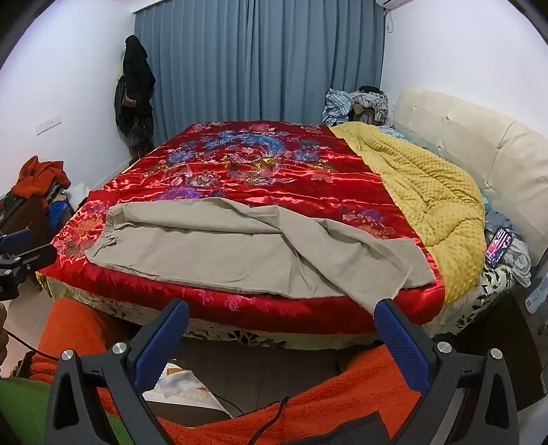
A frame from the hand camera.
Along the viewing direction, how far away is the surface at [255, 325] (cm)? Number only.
44.6
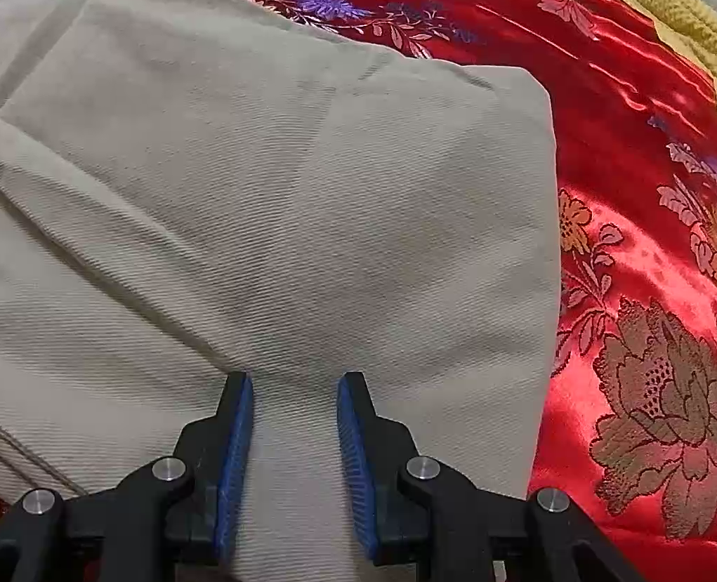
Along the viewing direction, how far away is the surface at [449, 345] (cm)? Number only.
11.5
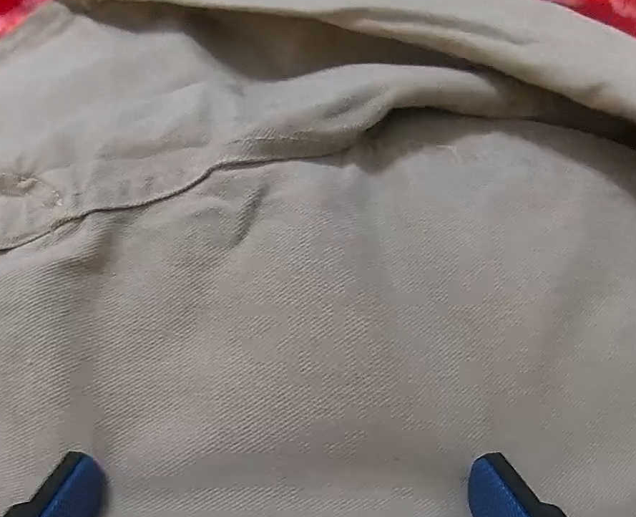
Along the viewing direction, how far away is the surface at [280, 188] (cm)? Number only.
12.9
